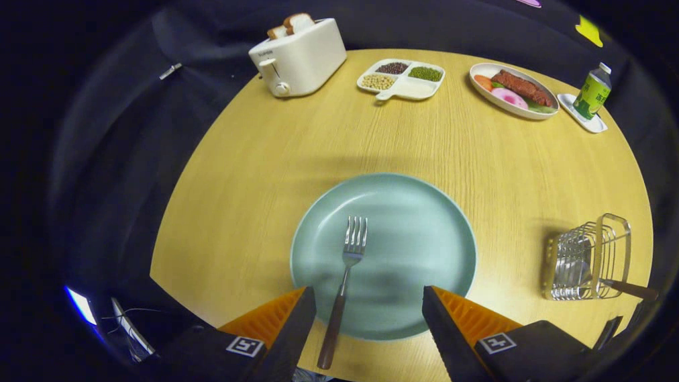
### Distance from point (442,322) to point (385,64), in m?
0.542

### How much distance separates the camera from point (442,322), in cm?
8.8

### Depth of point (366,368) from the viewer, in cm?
16.5

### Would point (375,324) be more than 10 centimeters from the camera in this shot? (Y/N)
Y

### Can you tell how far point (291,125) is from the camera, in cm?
39.1

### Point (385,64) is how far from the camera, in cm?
42.4

